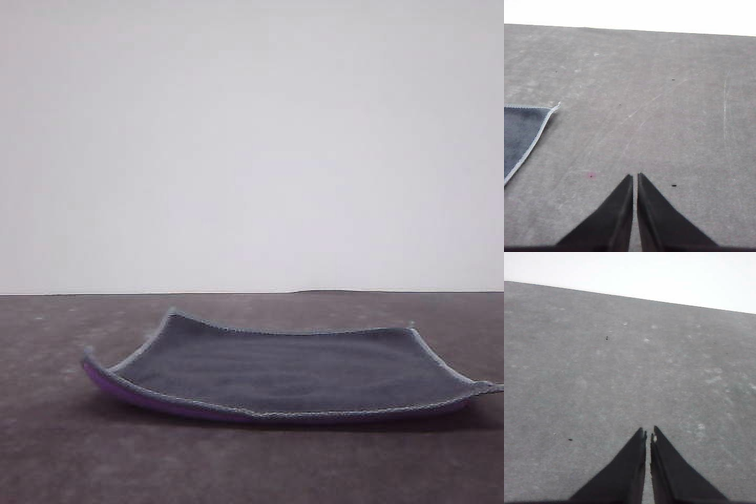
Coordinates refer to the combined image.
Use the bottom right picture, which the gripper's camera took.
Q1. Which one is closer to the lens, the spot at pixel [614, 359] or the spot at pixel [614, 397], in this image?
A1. the spot at pixel [614, 397]

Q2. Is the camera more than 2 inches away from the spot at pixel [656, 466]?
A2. yes

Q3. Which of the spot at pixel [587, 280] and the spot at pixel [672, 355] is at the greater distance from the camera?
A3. the spot at pixel [587, 280]

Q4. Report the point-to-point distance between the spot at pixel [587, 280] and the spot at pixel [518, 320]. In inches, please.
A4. 10.6 inches

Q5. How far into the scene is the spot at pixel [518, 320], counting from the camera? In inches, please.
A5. 19.3 inches

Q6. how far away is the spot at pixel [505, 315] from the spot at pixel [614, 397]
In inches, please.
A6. 12.9 inches

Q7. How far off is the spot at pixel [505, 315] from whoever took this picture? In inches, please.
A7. 19.7 inches

